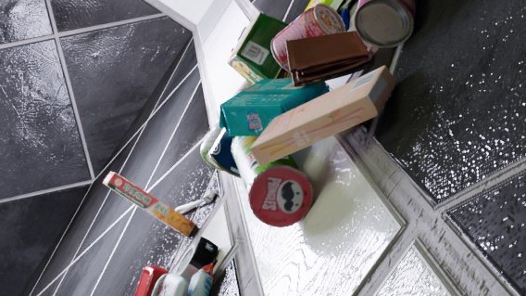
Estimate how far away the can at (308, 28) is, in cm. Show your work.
Opposite edges: (274, 58), (338, 12)
Actual size parallel to the image plane ≈ 11.2 cm
Size in the image = sqrt((338 - 274)^2 + (58 - 12)^2) = 79 px
Focal length ≈ 850 px
Distance from the camera = focal length * actual size / size in the image = 850 * 11.2 / 79 = 120.5 cm
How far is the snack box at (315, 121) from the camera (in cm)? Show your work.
Opposite edges: (251, 151), (395, 82)
Actual size parallel to the image plane ≈ 17.4 cm
Size in the image = sqrt((395 - 251)^2 + (151 - 82)^2) = 160 px
Distance from the camera = focal length * actual size / size in the image = 850 * 17.4 / 160 = 92.4 cm
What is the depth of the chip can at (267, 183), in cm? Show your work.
Opposite edges: (253, 136), (285, 227)
Actual size parallel to the image plane ≈ 11.8 cm
Size in the image = sqrt((285 - 253)^2 + (227 - 136)^2) = 96 px
Distance from the camera = focal length * actual size / size in the image = 850 * 11.8 / 96 = 104.5 cm
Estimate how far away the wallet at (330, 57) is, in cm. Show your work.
Opposite edges: (288, 66), (373, 49)
Actual size parallel to the image plane ≈ 11.0 cm
Size in the image = sqrt((373 - 288)^2 + (66 - 49)^2) = 87 px
Distance from the camera = focal length * actual size / size in the image = 850 * 11.0 / 87 = 107.5 cm
